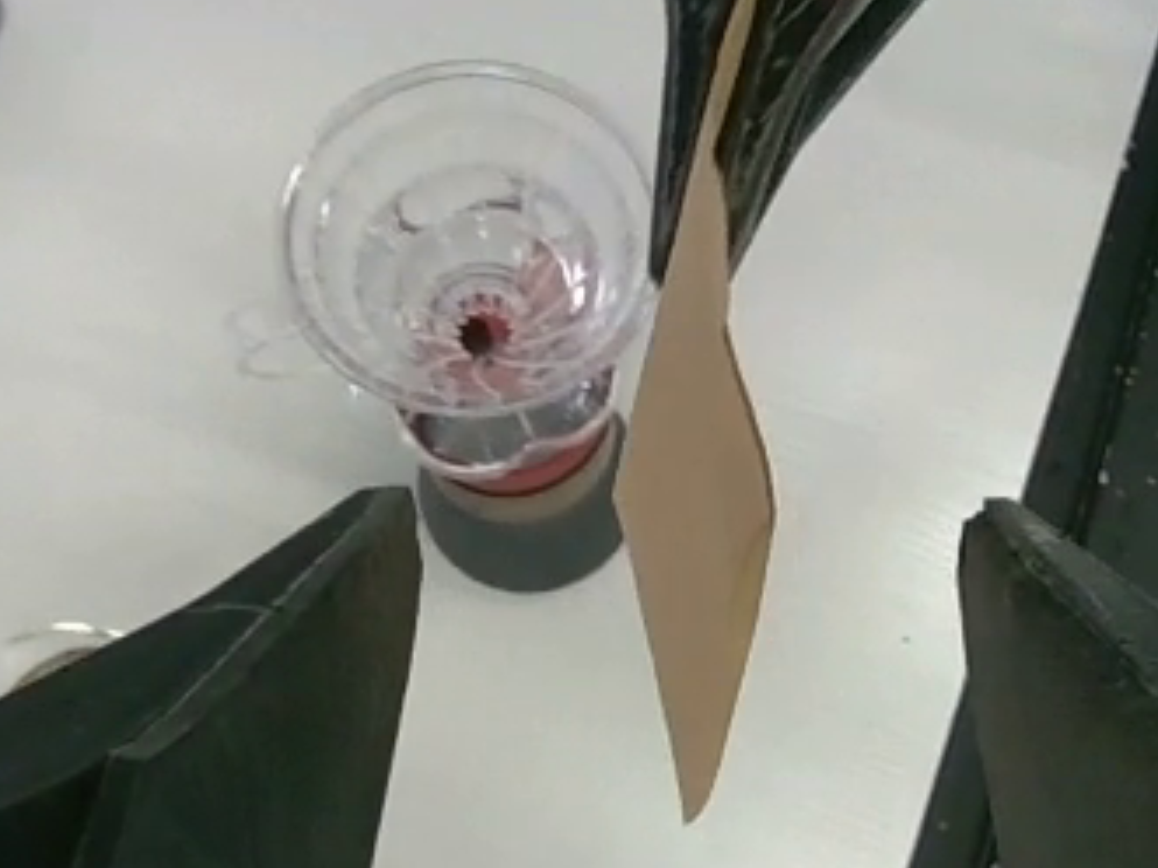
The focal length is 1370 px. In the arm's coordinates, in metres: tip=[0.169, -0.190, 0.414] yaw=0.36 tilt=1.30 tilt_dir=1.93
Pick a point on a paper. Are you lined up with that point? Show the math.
Paper: pixel (697, 498)
Going straight down, the gripper lands at: (686, 647)
Gap right in the picture ≈ 0.001 m
Gap up in the picture ≈ 0.018 m
Picture right, in the arm's axes = (cos(yaw), sin(yaw)) = (cos(0.36), sin(0.36)) = (0.936, 0.352)
Picture up, in the arm's axes = (-sin(yaw), cos(yaw)) = (-0.352, 0.936)
Move = gap right * picture right + gap up * picture up = 0.001 * (0.936, 0.352) + 0.018 * (-0.352, 0.936) = (-0.005, 0.017) m
Target = tip + move = (0.169, -0.190) + (-0.005, 0.017) = (0.164, -0.173) m
Length of the move = sqrt((-0.005)^2 + 0.017^2) = 0.018 m
Lined up (within 0.02 m)? 0.018 < 0.02, so yes
